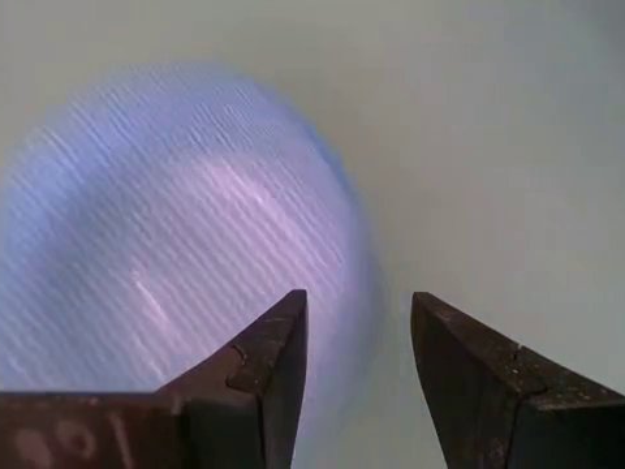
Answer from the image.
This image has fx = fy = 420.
Question: depth of the spot at pixel (363, 153)
Use inches.
Answer: 6.7 inches

Question: I need to know which of the spot at pixel (186, 202) and the spot at pixel (304, 47) is farther from the camera.
Answer: The spot at pixel (304, 47)

Question: Is it the spot at pixel (285, 357) or the spot at pixel (419, 175) that's closer to the camera?
Answer: The spot at pixel (285, 357)

Question: Judging from the image, how far is the spot at pixel (304, 47) from the spot at pixel (186, 202)? Use inches.
Answer: 3.4 inches

